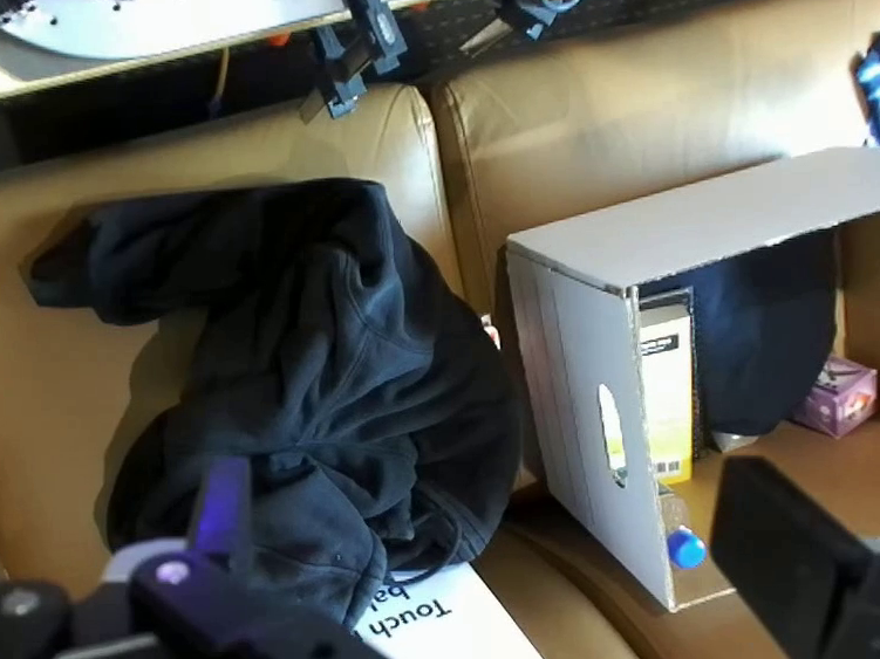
**Question:** Starting at the brown couch seat at <63, 420> in the picture, which horizontal direction leads away from the yellow package at <668, 392>, left or right?
**Answer:** left

**Question:** If the robot turns its camera a little to the left, does the open cardboard box at <573, 372> move toward the middle of the view?
**Answer:** no

**Question:** To find the brown couch seat at <63, 420> in the image after spotting the yellow package at <668, 392>, should I look left or right?
**Answer:** left

